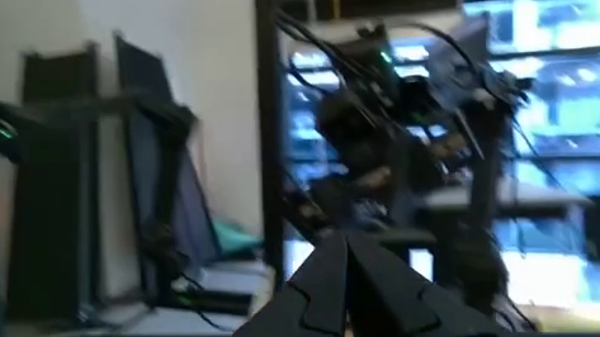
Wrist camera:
Is it pixel (x=165, y=228) or pixel (x=116, y=208) that's closer to the camera?
pixel (x=165, y=228)
Tell me how much more distant pixel (x=254, y=247) is than pixel (x=57, y=294). I need it in centimeters.
roughly 109 centimeters
How long would a straight line from pixel (x=57, y=294) to pixel (x=165, y=228) be? I need it in centimeters.
roughly 218 centimeters
I wonder if pixel (x=43, y=284) is further away from the camera than pixel (x=184, y=202).
no
Please tell me the depth of pixel (x=587, y=112) as seen from the camera. I need it in centimeters.
roughly 314 centimeters
